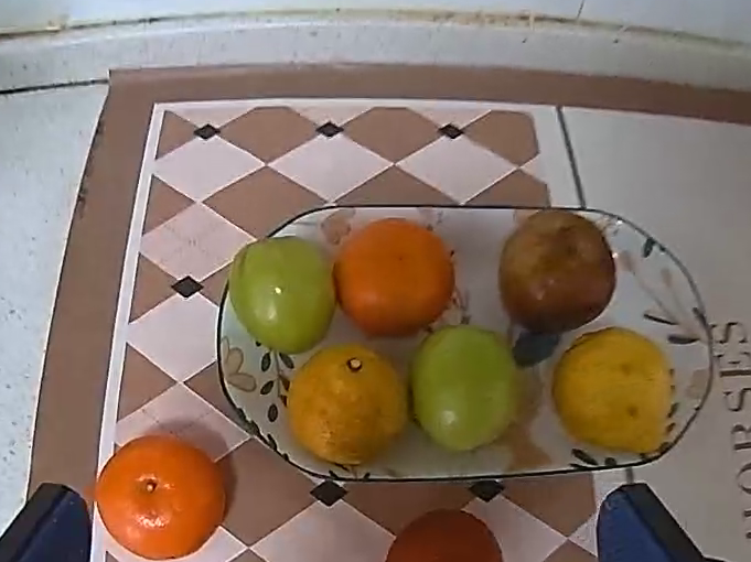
1. Estimate depth: the oval plate at (x=689, y=311).
36.6 cm.
2. What's the camera depth reading for the lemon-yellow fruit at (x=614, y=389)?
30.2 cm.
3. What distance separates the green apple at (x=280, y=293) from the camera?
33.2 cm.
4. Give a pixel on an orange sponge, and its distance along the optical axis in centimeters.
Not visible.
